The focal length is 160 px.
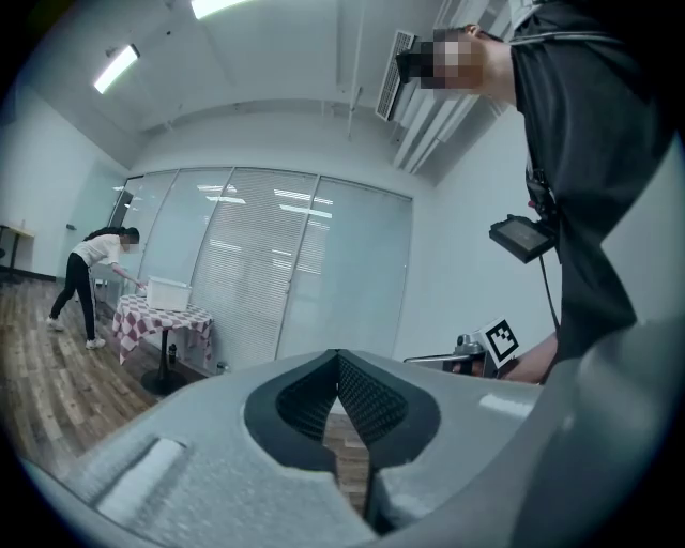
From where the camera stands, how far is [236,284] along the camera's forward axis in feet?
4.720

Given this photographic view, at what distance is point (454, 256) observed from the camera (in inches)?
49.78

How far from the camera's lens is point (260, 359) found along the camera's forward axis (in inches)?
53.26

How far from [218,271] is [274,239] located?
68.1cm

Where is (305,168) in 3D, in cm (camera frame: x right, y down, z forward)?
(-37.9, -118.6, 165.4)

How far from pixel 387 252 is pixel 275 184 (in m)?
1.435

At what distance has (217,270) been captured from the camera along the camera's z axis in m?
1.443

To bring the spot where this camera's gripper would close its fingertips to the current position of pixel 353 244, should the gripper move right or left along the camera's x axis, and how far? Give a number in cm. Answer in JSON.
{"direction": "right", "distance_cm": 14.1}

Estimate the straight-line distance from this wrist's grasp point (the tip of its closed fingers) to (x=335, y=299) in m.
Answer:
1.391

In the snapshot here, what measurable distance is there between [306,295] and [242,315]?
26.22 inches

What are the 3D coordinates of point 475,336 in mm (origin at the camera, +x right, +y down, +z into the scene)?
(226, 108, 209)

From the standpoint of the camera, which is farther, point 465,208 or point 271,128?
point 271,128

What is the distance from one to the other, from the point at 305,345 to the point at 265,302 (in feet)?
1.795

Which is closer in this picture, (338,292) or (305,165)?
(338,292)

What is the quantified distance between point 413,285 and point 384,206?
90.2 centimetres

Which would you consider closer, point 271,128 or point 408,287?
point 408,287

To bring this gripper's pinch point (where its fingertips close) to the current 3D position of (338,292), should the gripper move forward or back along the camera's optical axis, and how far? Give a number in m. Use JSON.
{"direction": "forward", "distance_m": 1.386}

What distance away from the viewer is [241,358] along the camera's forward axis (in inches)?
52.66

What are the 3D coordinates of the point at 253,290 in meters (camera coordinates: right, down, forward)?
(-0.821, 0.183, 1.443)

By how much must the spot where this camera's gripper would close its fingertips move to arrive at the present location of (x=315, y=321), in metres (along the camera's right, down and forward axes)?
(-0.224, 0.410, 1.335)

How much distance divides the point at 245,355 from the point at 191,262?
1.172m

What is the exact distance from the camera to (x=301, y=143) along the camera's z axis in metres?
1.703

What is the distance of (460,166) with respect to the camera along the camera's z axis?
124.0 cm

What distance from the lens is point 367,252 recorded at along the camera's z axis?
1.568m

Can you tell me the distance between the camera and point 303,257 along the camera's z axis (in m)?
1.523
